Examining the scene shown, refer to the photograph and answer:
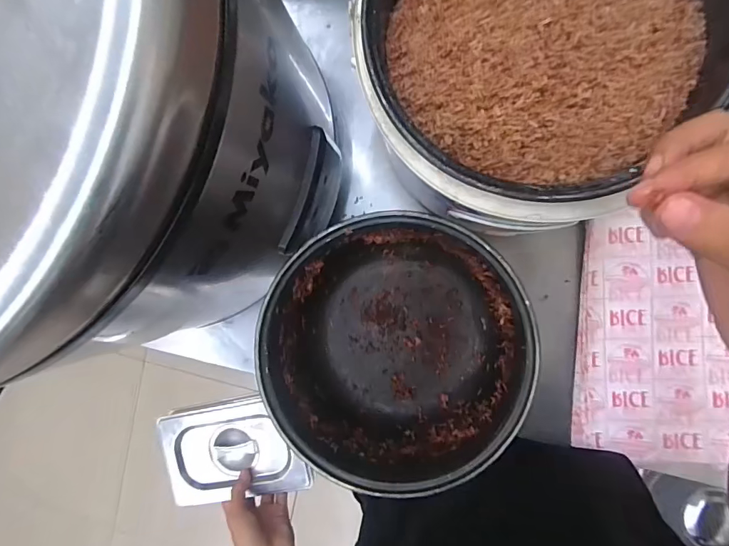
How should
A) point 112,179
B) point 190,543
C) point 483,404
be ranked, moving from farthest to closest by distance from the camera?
point 190,543 → point 483,404 → point 112,179

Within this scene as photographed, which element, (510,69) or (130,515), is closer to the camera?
(510,69)

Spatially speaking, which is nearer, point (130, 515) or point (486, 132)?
point (486, 132)

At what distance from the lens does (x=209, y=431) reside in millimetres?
543

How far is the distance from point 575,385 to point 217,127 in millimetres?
438

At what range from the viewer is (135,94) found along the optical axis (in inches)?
6.41

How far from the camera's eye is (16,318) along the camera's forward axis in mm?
176

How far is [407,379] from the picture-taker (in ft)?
1.597

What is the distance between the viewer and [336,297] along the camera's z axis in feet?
1.606

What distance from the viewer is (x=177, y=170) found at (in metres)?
0.185

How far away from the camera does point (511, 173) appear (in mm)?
316

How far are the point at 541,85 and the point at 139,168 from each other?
25.9cm

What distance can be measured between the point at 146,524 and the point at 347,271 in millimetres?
1884

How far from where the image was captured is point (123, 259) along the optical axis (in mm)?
188

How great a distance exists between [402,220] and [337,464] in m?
0.224

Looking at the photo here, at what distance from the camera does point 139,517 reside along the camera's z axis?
1733mm

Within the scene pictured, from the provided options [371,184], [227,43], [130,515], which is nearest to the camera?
[227,43]

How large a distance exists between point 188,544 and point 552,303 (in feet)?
6.965

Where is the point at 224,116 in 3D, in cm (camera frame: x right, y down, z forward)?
(-6.6, -7.4, 20.3)

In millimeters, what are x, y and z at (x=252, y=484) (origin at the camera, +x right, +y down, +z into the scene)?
(-134, 254, 519)

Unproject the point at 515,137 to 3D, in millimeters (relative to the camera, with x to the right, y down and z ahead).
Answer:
(108, -97, 308)

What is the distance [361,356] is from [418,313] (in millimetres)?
81

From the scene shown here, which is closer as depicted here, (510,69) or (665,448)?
(510,69)
